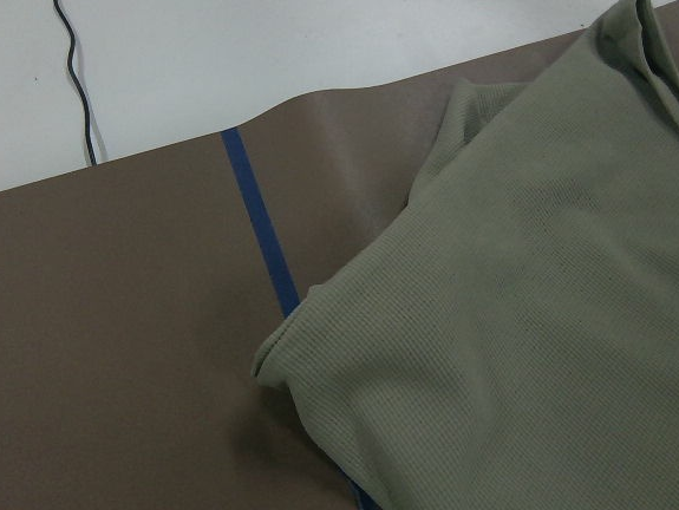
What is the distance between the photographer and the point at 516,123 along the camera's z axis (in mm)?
325

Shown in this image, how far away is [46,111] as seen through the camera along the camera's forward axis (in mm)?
446

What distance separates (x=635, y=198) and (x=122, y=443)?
29.4 cm

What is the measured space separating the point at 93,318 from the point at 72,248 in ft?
0.138

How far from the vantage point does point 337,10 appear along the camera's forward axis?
0.505 metres

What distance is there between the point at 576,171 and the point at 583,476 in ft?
0.534

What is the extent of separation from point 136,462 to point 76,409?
1.53 inches

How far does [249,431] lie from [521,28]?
435mm

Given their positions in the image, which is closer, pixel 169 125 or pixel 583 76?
pixel 583 76

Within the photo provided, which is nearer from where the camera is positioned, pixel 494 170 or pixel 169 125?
pixel 494 170

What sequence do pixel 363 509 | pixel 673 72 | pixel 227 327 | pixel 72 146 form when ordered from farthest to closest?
pixel 72 146
pixel 673 72
pixel 227 327
pixel 363 509

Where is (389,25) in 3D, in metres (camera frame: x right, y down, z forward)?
(0.045, -0.209, 0.500)

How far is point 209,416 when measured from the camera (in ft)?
0.832

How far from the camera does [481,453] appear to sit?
0.250 m

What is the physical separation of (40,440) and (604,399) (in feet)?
0.858

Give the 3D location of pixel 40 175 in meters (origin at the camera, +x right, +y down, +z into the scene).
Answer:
(-0.232, -0.062, 0.421)

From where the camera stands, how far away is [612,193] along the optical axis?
0.310m

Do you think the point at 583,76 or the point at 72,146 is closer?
the point at 583,76

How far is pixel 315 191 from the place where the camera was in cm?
30.3

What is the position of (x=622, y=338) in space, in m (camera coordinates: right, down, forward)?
(0.140, 0.041, 0.275)

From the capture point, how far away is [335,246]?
0.290m

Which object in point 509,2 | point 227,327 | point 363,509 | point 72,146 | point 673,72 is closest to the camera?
point 363,509

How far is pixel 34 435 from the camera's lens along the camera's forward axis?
248mm
